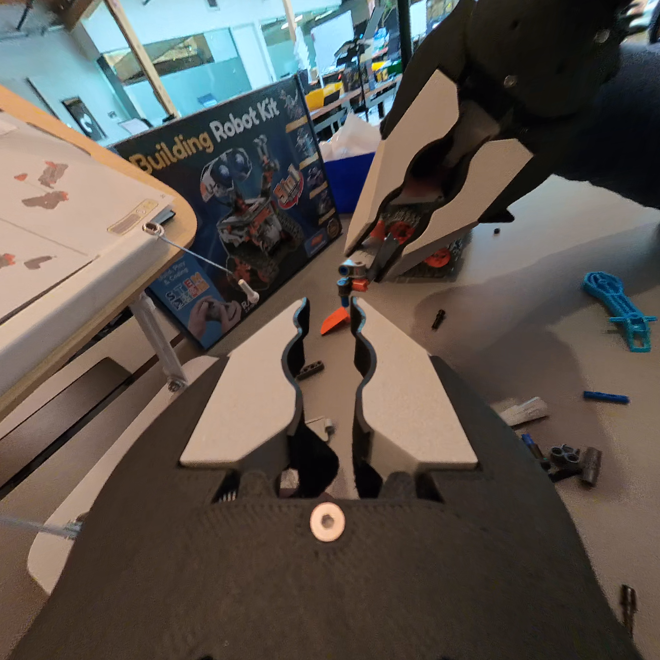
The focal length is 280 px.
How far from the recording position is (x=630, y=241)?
0.305 metres

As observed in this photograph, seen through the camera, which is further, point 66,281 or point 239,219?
point 239,219

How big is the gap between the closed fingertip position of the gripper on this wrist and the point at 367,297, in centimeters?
21.6

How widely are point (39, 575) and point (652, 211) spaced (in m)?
0.705

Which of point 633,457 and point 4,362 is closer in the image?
point 4,362

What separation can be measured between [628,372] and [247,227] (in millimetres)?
405

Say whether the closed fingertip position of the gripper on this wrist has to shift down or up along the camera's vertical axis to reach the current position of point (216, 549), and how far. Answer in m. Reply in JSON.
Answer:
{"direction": "down", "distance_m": 0.052}

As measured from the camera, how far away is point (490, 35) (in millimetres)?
133

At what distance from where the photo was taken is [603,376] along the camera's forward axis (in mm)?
214

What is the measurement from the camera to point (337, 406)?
0.258 metres

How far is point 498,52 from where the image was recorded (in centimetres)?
13.4

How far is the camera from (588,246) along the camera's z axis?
1.043 feet

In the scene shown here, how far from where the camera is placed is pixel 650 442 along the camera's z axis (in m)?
0.178

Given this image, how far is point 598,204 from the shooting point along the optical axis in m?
0.366

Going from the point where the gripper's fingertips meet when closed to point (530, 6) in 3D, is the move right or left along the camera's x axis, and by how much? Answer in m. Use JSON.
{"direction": "right", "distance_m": 0.094}

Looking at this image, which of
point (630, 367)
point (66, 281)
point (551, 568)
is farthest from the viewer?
point (630, 367)

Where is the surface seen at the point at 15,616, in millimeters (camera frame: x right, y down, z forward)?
(-234, 213, 206)

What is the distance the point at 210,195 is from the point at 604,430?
1.368 ft

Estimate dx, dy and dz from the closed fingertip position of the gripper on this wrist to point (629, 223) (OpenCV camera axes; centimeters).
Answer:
(35.0, -10.9, 17.3)

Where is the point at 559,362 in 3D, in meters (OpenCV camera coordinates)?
(0.192, 0.027, 0.231)

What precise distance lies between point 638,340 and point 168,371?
0.432 metres

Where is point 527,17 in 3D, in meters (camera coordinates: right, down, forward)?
(0.093, -0.148, 0.131)

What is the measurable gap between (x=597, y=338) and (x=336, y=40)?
6228mm

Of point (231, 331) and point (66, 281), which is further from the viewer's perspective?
point (231, 331)

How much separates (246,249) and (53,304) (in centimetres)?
25.1

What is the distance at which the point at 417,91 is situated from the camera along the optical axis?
144 millimetres

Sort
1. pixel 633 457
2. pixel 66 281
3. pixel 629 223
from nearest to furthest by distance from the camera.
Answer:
pixel 66 281 → pixel 633 457 → pixel 629 223
